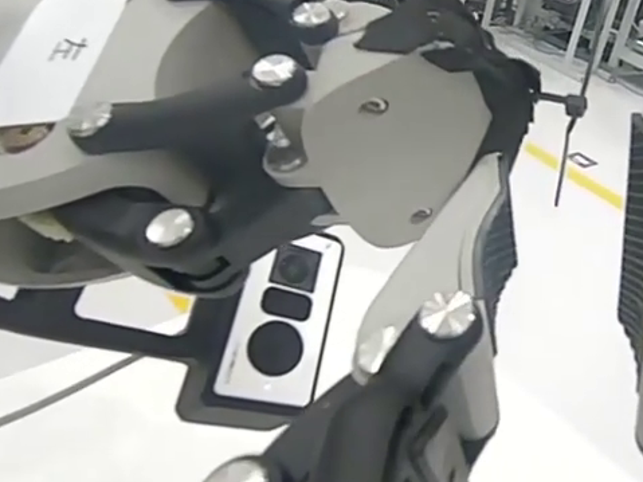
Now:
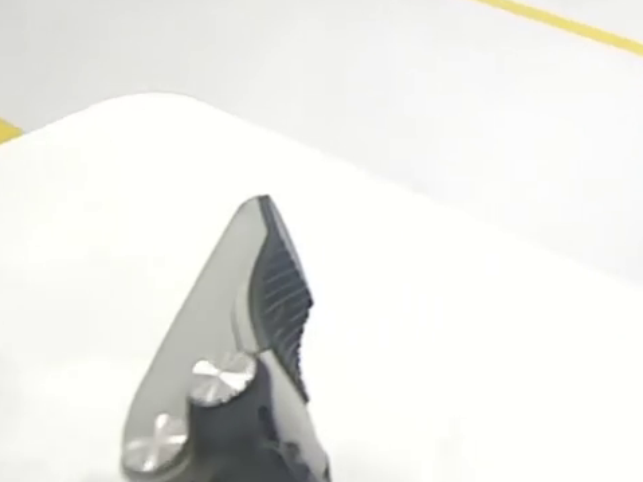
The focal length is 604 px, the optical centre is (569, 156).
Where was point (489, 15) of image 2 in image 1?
[581, 196]
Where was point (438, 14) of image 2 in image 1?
[535, 186]
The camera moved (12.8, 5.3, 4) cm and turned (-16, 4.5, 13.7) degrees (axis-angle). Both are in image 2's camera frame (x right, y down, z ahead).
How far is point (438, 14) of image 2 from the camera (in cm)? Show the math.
Match in image 1: (535, 186)
Lens distortion: small
Corrected for the turn = (535, 186) rotated by (16, -4.5, -13.7) degrees = (474, 29)
Parallax in x = 474 - 438 = 36 px
Pixels from centre = 474 - 569 = -95 px
Depth = (focal length * move right - pixels from centre * move ahead) / parallax = (604 * 12.8 - (-95) * 4) / 36 = (7731.2 - (-380)) / 36 = 8111.2 / 36 = 225.3 cm
